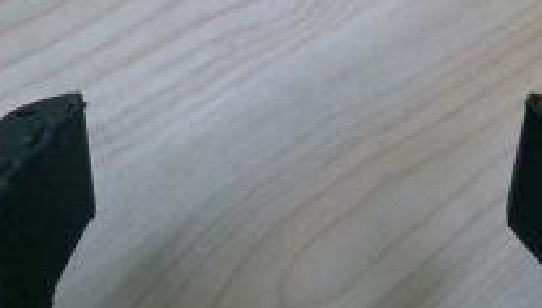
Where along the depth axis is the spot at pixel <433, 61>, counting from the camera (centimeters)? It's about 14.1 centimeters away.
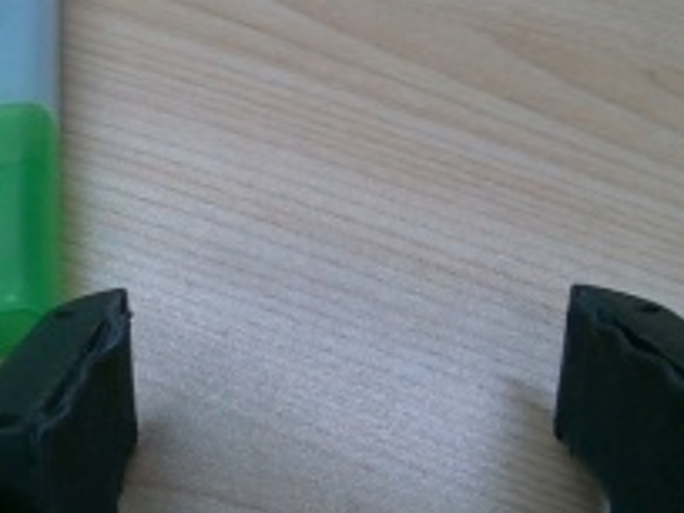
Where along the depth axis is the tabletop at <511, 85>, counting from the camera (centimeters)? It's about 14.9 centimeters away.
